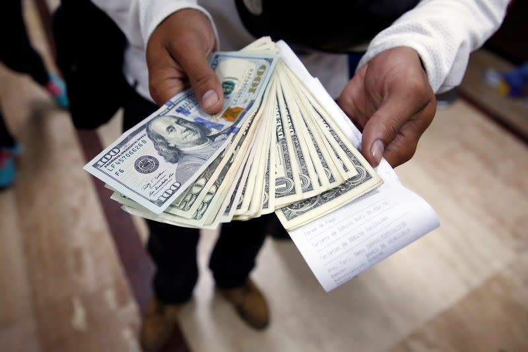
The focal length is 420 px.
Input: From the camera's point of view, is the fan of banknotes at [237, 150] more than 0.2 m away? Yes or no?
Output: Yes
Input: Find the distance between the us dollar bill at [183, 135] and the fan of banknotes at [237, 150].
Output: Roughly 0.042 m.
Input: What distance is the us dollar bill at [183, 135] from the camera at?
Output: About 0.314 m from the camera.
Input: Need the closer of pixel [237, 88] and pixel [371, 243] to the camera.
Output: Pixel [371, 243] is nearer the lens.
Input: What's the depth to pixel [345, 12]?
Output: Somewhere near 0.306 m.
